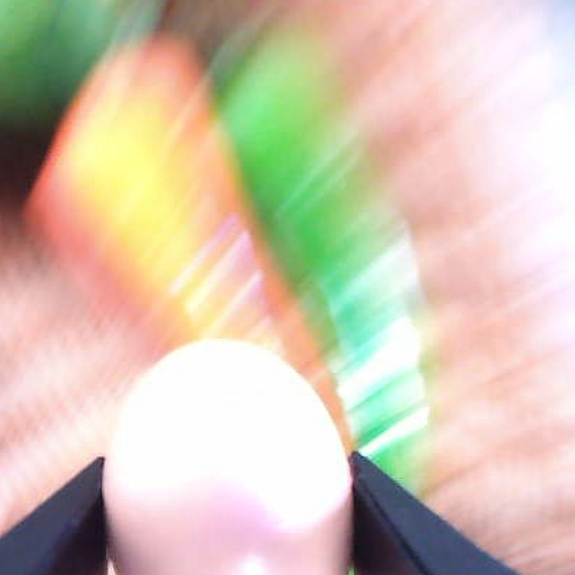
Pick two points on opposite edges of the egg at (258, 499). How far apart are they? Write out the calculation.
Actual size ≈ 3.6 cm
Endpoints: (105, 499), (350, 499)
Apparent size = 350 - 105 = 245 px
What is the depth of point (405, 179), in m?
0.21
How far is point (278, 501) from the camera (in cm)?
8.6
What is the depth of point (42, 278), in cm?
19.7
